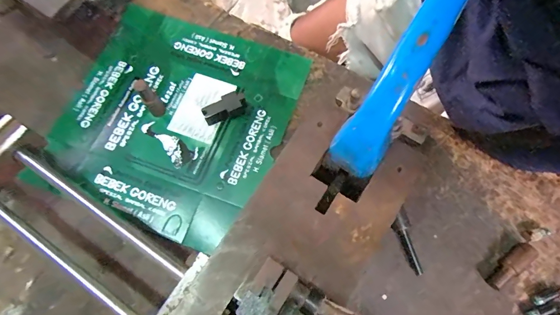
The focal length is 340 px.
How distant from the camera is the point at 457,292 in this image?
370mm

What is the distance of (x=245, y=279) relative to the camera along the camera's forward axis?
0.26 meters

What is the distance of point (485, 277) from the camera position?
1.226ft

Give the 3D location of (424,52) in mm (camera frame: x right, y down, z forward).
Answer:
(108, -78, 253)

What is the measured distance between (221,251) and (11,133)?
24.1cm

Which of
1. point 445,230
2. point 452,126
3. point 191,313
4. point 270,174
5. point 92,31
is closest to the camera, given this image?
point 191,313

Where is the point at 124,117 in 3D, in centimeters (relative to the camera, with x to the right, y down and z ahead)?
(-20.5, -5.2, 44.8)

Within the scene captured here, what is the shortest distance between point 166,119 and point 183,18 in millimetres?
168

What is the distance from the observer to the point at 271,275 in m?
0.22

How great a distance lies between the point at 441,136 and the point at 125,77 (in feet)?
1.41

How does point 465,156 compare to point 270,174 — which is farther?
point 465,156

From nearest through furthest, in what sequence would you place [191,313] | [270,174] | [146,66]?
[191,313] → [270,174] → [146,66]

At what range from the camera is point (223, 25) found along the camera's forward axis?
1.640ft

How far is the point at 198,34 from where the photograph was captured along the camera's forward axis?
1.599ft

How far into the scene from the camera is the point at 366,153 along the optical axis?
0.926 ft

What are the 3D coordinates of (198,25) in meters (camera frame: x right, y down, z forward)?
(-0.119, -0.194, 0.497)

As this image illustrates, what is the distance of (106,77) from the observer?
0.47 meters

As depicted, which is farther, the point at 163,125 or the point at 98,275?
the point at 163,125

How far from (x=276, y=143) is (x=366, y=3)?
0.25 metres

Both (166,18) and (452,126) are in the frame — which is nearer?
(452,126)

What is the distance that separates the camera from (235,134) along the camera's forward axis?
43.6 cm

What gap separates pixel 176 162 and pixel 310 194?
8.29 inches

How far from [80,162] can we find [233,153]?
18.9cm
